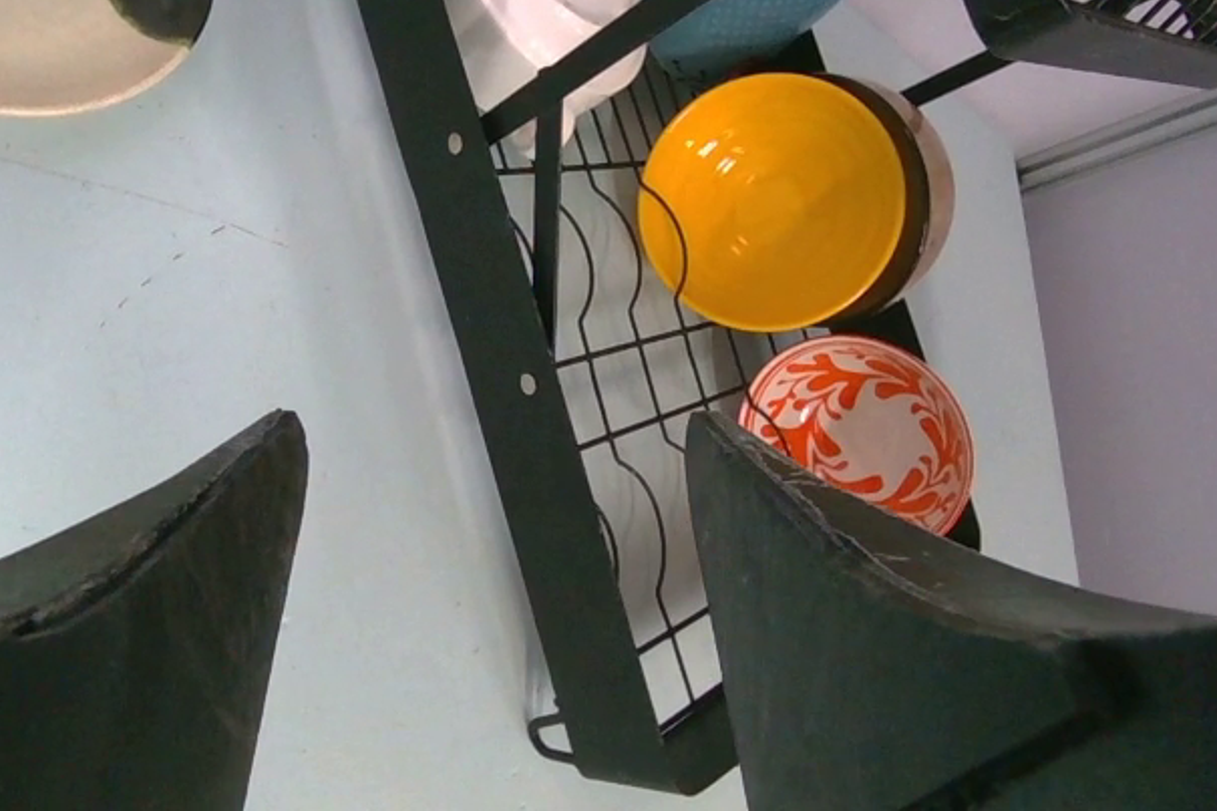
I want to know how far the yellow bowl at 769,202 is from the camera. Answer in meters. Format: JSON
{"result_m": 0.437}

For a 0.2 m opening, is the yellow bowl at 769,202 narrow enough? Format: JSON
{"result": true}

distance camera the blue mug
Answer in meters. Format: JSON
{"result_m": 0.443}

